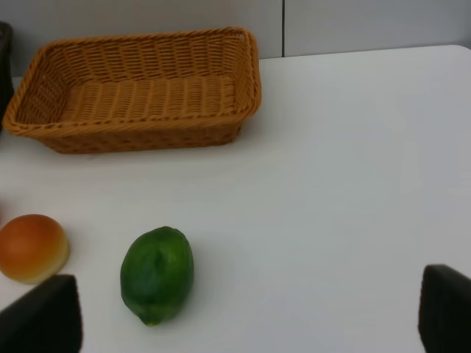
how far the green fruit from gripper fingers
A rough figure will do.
about 27 cm
